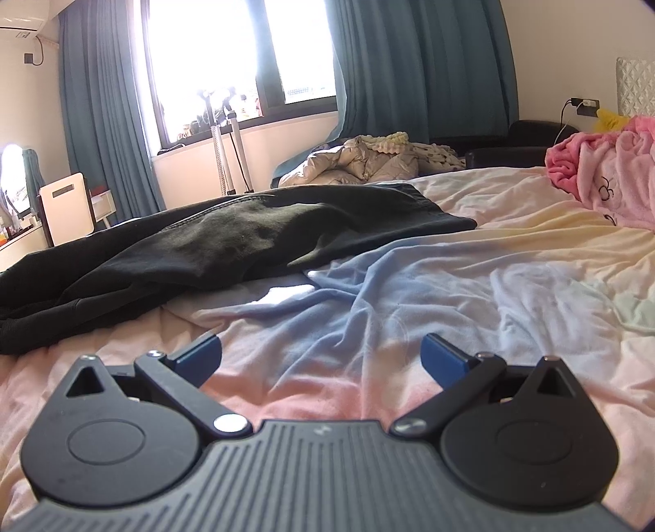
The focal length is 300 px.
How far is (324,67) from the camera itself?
1625 millimetres

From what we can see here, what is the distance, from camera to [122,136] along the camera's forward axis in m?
1.555

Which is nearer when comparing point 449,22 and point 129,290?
point 129,290

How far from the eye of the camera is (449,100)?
152.8cm

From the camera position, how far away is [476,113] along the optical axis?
1.558m

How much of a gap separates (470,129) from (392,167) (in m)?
0.856

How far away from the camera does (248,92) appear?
1.715 metres

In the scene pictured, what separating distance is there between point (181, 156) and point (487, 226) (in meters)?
1.837

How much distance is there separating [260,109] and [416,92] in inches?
37.96

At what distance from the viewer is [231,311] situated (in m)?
0.319

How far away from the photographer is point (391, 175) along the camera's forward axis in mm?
1200

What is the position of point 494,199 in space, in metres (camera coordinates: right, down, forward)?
(0.336, -0.123, 0.518)

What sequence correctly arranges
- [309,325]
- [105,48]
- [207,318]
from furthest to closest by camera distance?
[105,48] > [207,318] > [309,325]

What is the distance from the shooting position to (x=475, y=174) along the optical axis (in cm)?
64.5

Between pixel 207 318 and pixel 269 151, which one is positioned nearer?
pixel 207 318

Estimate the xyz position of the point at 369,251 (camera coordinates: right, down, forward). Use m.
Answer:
(0.064, -0.016, 0.410)

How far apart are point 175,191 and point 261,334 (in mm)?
1859
